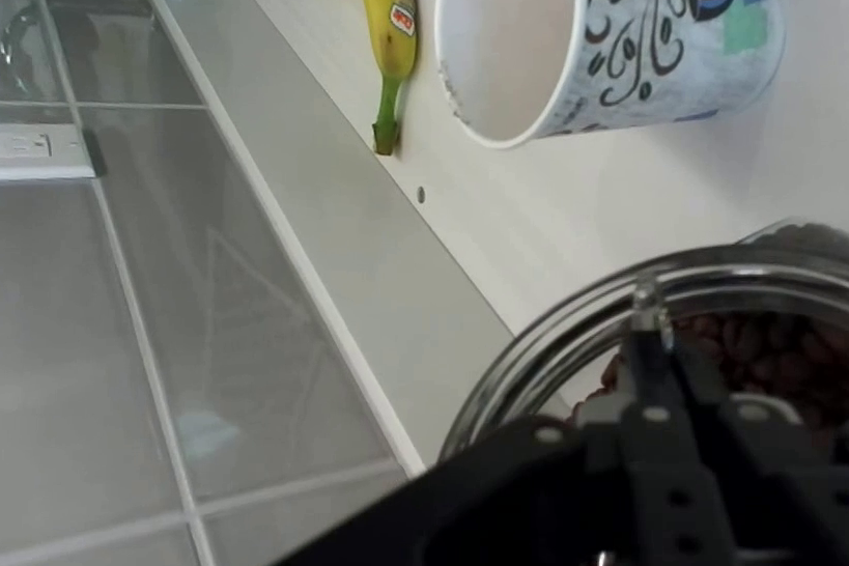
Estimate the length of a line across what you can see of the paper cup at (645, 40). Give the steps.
Actual size: about 13.3 cm
Edges: (435, 40), (783, 40)
Size in the image = 783 - 435 = 348 px
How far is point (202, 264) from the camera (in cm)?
47.4
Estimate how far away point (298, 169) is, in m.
0.579
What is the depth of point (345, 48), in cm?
64.7
